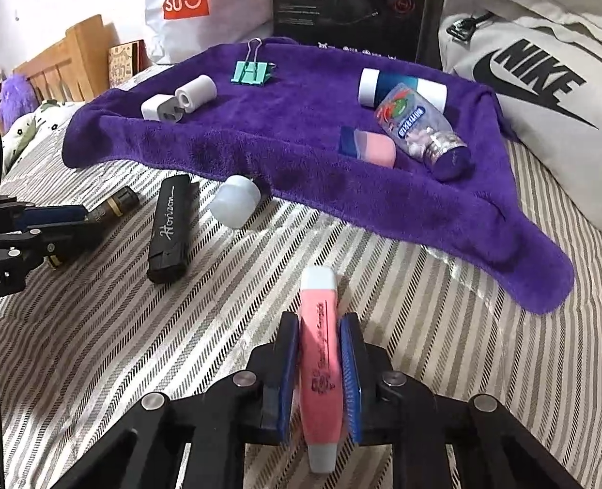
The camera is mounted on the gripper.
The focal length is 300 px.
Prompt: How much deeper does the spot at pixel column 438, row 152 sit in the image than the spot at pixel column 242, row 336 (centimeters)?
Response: approximately 3.7 cm

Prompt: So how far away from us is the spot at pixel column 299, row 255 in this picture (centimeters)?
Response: approximately 15.1 cm

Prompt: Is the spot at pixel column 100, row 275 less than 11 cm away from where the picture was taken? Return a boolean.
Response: false

